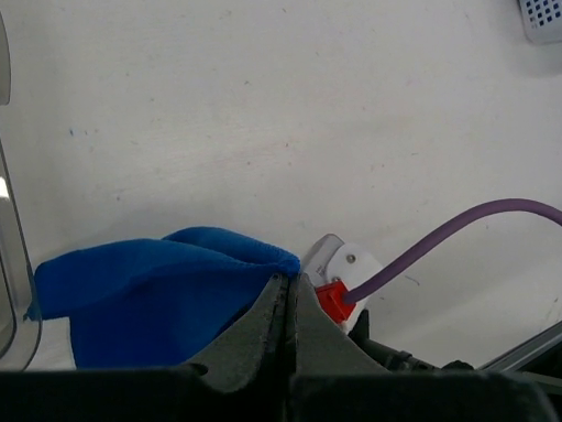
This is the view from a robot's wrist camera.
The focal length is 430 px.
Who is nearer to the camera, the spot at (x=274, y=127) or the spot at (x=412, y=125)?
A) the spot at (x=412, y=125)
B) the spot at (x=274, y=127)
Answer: B
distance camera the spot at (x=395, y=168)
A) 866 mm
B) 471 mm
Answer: B
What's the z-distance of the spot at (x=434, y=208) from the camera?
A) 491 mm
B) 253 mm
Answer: A
